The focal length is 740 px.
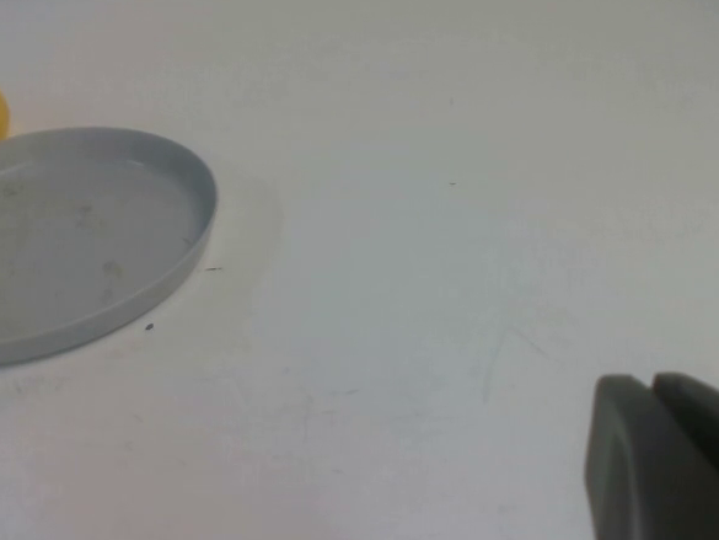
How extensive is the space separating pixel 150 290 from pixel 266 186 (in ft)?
0.369

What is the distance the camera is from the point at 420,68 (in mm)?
542

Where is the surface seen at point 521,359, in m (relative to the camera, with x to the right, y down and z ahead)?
(0.069, 0.038, 0.316)

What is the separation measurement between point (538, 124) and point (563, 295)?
0.166 m

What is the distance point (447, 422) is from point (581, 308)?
94 mm

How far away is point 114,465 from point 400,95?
1.059ft

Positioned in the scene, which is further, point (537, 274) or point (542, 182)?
point (542, 182)

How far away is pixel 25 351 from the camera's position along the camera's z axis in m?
0.315

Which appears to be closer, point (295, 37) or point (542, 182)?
point (542, 182)

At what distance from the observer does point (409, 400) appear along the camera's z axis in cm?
30.0

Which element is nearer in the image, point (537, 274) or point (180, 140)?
point (537, 274)

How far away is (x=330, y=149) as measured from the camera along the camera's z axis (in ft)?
1.495

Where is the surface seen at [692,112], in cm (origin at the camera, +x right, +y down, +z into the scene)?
(21.4, -10.1, 48.5)

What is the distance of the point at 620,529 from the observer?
10.3 centimetres

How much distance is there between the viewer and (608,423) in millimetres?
111

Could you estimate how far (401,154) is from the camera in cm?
45.0

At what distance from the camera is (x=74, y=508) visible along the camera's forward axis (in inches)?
10.39

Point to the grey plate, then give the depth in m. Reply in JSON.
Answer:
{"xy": [75, 242], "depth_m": 0.383}
